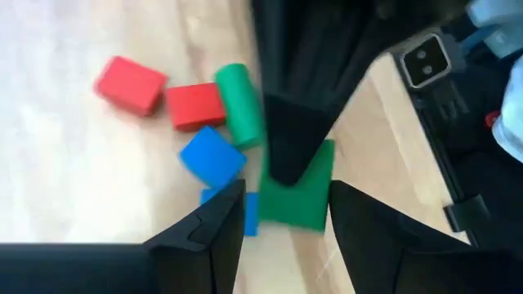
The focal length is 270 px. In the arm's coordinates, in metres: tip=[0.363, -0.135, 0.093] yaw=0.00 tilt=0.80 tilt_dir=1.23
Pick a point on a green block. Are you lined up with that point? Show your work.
Green block: pixel (292, 205)
Spot straight below the gripper: (286, 196)
Offset right in the picture ≈ 0.003 m
Offset up in the picture ≈ -0.004 m
Picture right, in the arm's axes = (cos(yaw), sin(yaw)) = (cos(0.00), sin(0.00)) = (1.000, 0.000)
Picture up, in the arm's axes = (-sin(yaw), cos(yaw)) = (0.000, 1.000)
Move = offset right × picture right + offset up × picture up = 0.003 × (1.000, 0.000) + (-0.004) × (0.000, 1.000) = (0.003, -0.004) m
Target = tip + move = (0.363, -0.135) + (0.003, -0.004) = (0.366, -0.139) m
Distance to move = √(0.003² + (-0.004)²) = 0.005 m
Lined up (within 0.02 m)? 0.005 < 0.02, so yes
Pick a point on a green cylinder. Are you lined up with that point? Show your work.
Green cylinder: pixel (239, 95)
Spot straight below the gripper: (286, 196)
Offset right in the picture ≈ -0.009 m
Offset up in the picture ≈ 0.087 m
Picture right, in the arm's axes = (cos(yaw), sin(yaw)) = (cos(0.00), sin(0.00)) = (1.000, 0.000)
Picture up, in the arm's axes = (-sin(yaw), cos(yaw)) = (0.000, 1.000)
Move = offset right × picture right + offset up × picture up = -0.009 × (1.000, 0.000) + 0.087 × (0.000, 1.000) = (-0.009, 0.087) m
Target = tip + move = (0.363, -0.135) + (-0.009, 0.087) = (0.354, -0.048) m
Distance to move = √((-0.009)² + 0.087²) = 0.087 m
Lined up (within 0.02 m)? 0.087 ≥ 0.02, so no
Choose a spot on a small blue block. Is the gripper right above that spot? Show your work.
Small blue block: pixel (213, 159)
Spot straight below the gripper: (286, 196)
Offset right in the picture ≈ -0.023 m
Offset up in the picture ≈ 0.038 m
Picture right, in the arm's axes = (cos(yaw), sin(yaw)) = (cos(0.00), sin(0.00)) = (1.000, 0.000)
Picture up, in the arm's axes = (-sin(yaw), cos(yaw)) = (0.000, 1.000)
Move = offset right × picture right + offset up × picture up = -0.023 × (1.000, 0.000) + 0.038 × (0.000, 1.000) = (-0.023, 0.038) m
Target = tip + move = (0.363, -0.135) + (-0.023, 0.038) = (0.340, -0.097) m
Distance to move = √((-0.023)² + 0.038²) = 0.044 m
Lined up (within 0.02 m)? 0.044 ≥ 0.02, so no
